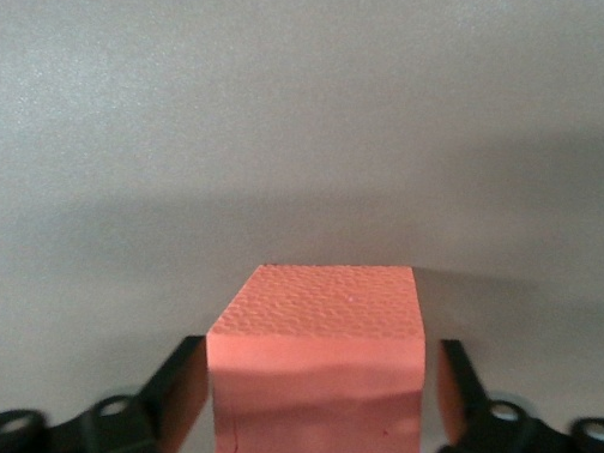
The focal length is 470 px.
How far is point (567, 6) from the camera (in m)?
0.157
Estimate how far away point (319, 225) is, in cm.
17.5
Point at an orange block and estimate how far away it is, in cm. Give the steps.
Position in the image: (315, 349)
Opposite edges: (210, 370), (423, 370)
Span in pixels = 423 - 210 = 213 px
Real span: about 5.7 cm
Depth = focal length * real span / span in pixels = 470 * 5.7 / 213 = 12.6 cm
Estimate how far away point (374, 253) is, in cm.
17.5
